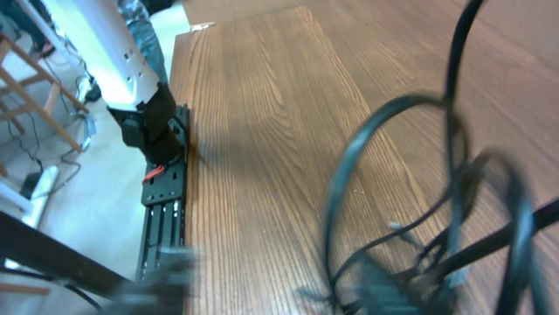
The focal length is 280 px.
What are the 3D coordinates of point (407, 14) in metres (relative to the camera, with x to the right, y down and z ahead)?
(0.369, -0.399, 0.793)

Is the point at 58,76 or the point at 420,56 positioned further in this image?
the point at 58,76

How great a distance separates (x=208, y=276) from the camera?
385 millimetres

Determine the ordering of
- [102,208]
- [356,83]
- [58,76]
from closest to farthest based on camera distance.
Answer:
[356,83], [102,208], [58,76]

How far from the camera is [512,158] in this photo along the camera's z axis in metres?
0.444

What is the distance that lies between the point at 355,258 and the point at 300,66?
18.83 inches

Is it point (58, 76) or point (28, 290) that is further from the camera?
point (58, 76)

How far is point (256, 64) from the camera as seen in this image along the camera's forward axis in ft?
2.368

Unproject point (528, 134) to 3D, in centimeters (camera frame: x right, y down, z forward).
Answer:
(42.4, -3.7, 47.2)

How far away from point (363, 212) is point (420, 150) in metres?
0.160

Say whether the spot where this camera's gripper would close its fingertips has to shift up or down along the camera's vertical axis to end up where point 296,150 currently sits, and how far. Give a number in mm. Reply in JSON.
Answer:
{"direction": "up", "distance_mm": 46}

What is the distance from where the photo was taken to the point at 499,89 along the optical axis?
55.1cm

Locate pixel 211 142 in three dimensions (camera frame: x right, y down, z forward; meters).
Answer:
(-0.127, -0.027, 0.555)

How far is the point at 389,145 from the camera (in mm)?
493

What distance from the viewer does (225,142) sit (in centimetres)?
55.0

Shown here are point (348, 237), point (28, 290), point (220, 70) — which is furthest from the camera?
point (28, 290)

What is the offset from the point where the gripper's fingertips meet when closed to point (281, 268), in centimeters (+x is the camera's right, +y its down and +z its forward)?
(0.7, 11.5, 28.5)

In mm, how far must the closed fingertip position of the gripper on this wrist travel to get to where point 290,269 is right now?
306

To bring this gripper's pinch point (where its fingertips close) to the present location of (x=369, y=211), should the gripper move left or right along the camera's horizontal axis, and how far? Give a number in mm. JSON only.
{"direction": "right", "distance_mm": 138}

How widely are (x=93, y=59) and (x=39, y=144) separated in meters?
2.324

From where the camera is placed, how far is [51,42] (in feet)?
9.691

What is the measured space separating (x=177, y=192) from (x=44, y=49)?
4.073 meters

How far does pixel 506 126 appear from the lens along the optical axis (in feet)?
1.605

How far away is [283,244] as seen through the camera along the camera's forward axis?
400 mm

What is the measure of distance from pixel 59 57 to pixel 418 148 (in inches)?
155.85

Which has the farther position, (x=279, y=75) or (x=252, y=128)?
(x=279, y=75)

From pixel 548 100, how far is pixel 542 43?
15.1 centimetres
